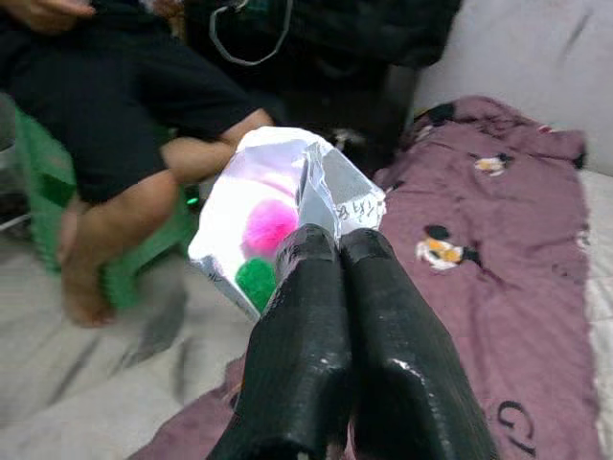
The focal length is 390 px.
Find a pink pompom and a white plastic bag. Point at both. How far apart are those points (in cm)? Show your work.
Pink pompom: at (273, 219), depth ≈ 13.2 cm
White plastic bag: at (288, 165), depth ≈ 13.7 cm
Difference across the image ≈ 2.0 cm
Depth difference = 13.7 - 13.2 = 0.5 cm
Total distance = sqrt(difference across the image^2 + depth difference^2) = sqrt(2.0^2 + 0.5^2) = 2.1 cm
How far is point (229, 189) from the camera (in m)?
0.138
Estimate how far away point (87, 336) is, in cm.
99.5
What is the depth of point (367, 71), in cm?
98.1
